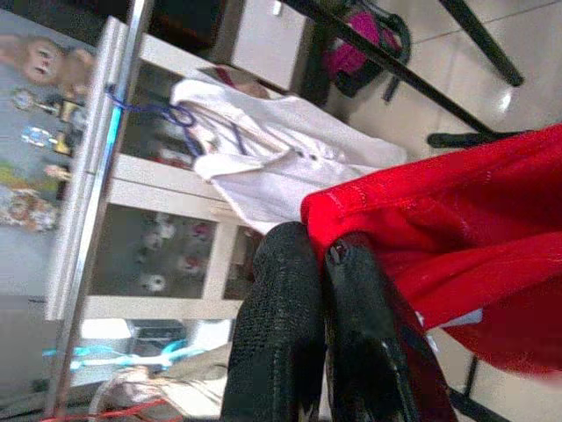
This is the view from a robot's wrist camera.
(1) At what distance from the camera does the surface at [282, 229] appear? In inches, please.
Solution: 3.2 in from the camera.
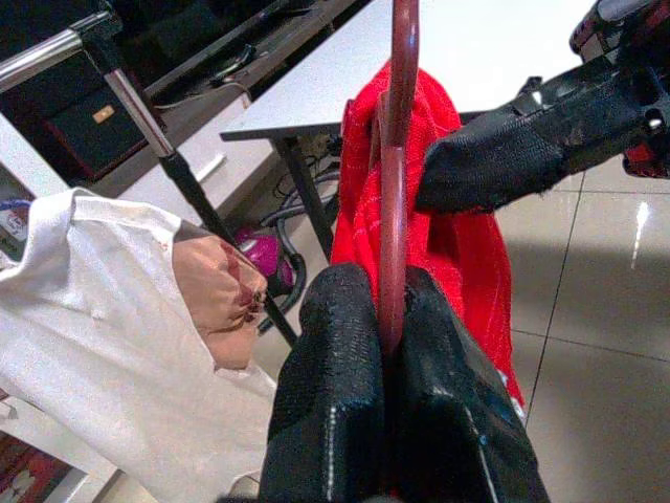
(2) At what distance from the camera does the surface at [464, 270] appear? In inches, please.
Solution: 5.7 in from the camera.
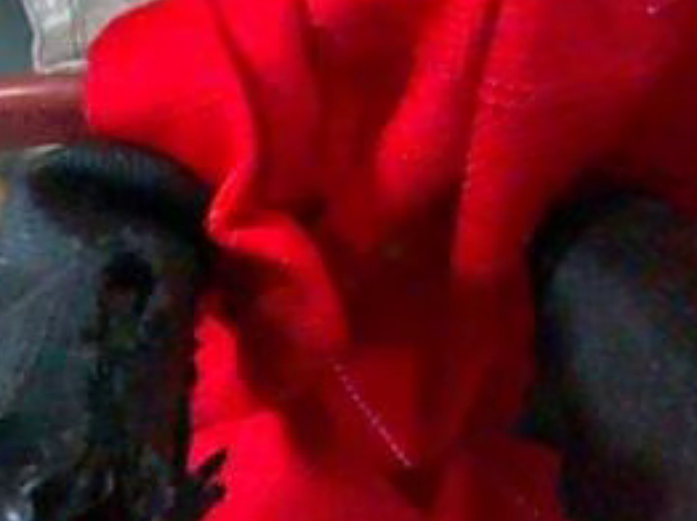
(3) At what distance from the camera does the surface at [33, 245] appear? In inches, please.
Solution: 3.0 in from the camera.
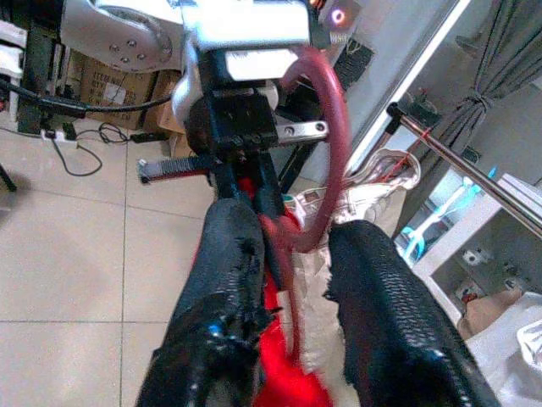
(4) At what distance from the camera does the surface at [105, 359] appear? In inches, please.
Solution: 35.0 in from the camera.
